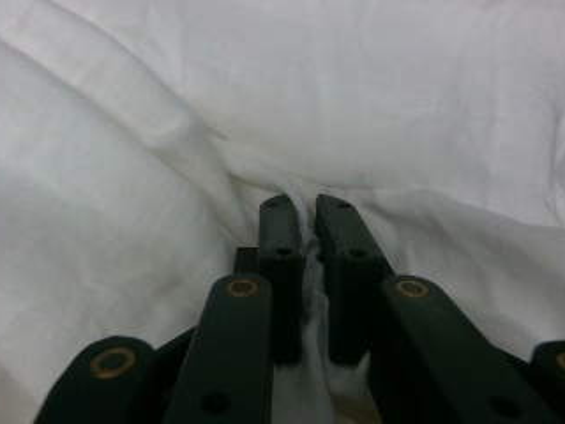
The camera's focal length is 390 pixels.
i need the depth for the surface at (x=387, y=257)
10.4 centimeters
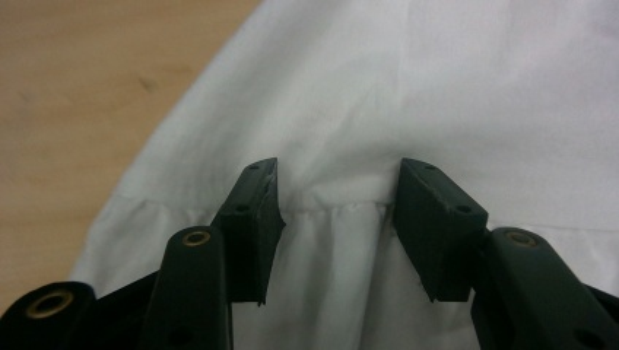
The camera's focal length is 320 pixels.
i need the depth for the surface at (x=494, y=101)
13.9 centimeters
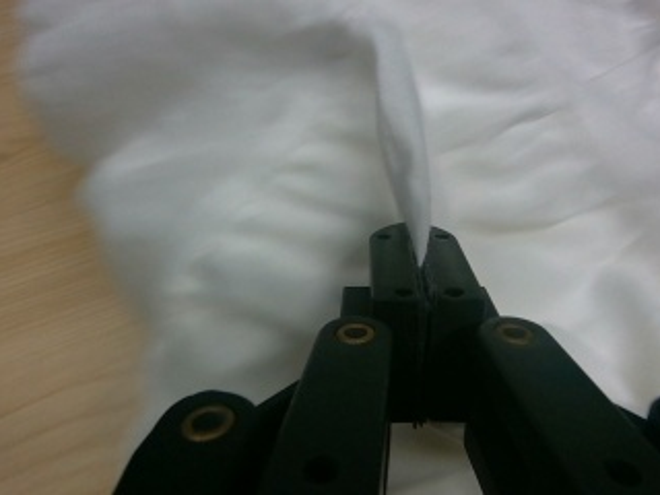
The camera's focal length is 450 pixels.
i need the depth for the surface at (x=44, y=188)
25.5 centimeters
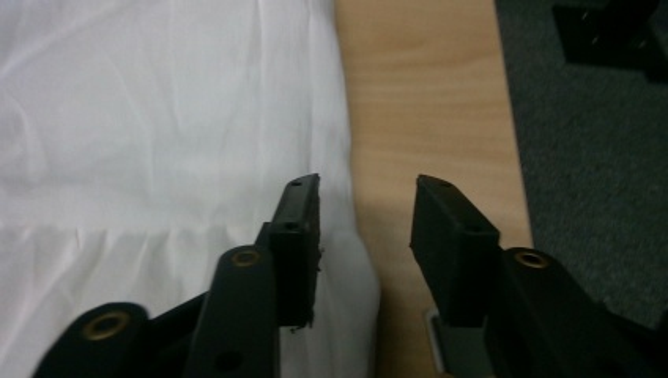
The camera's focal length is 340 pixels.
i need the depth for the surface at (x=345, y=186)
14.6 centimeters
